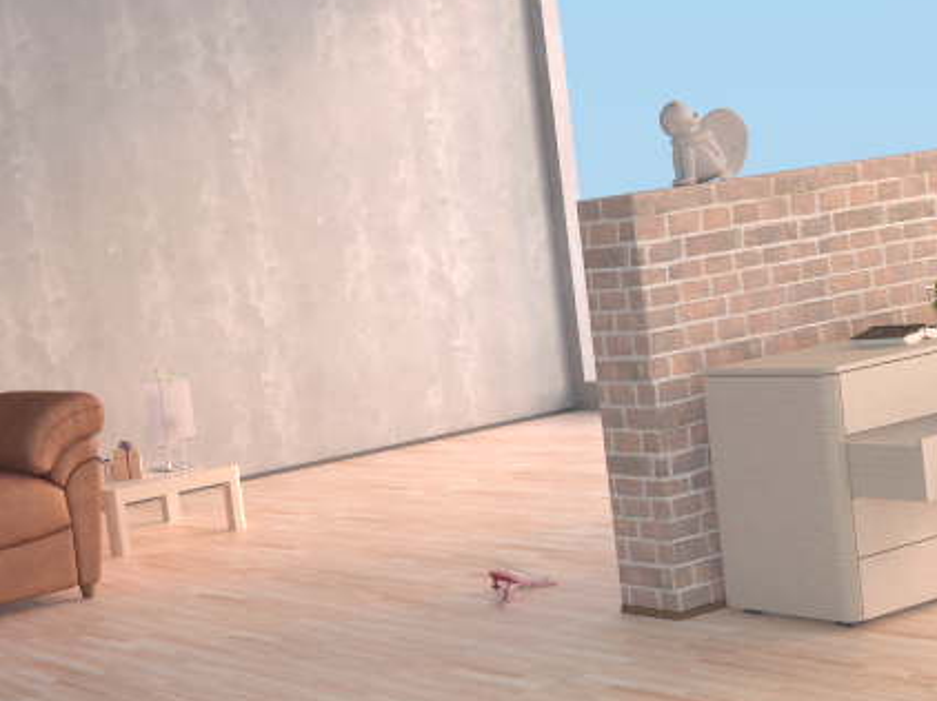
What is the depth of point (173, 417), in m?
7.250
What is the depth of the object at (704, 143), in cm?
501.0
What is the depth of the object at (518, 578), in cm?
550.9
